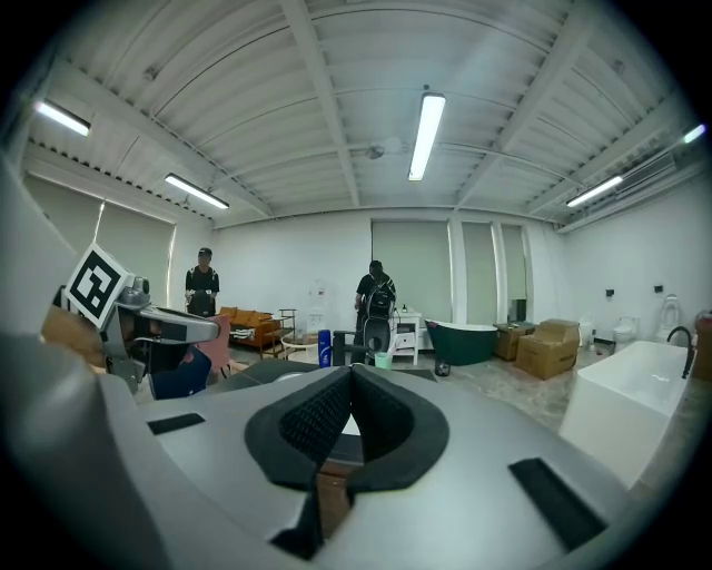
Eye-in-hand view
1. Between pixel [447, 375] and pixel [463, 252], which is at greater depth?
Probably pixel [463, 252].
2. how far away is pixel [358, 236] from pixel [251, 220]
Around 2.46 m.
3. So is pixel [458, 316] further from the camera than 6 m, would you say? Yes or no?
no
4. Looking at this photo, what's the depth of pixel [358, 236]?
Approximately 3.17 m.
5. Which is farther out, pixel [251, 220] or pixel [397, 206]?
Pixel [251, 220] is the farther one.
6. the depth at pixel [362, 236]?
About 3.17 m.
